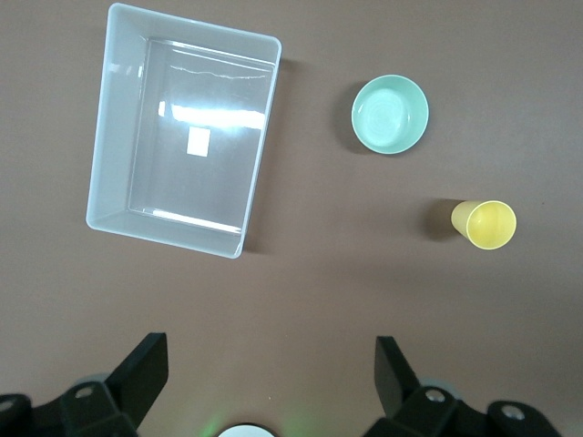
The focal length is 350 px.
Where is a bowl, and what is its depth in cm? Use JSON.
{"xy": [389, 108], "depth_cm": 58.8}
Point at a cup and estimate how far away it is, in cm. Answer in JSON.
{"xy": [486, 223], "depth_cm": 59.9}
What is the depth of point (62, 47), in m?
0.581
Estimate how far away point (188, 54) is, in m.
0.579
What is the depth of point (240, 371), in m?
0.680
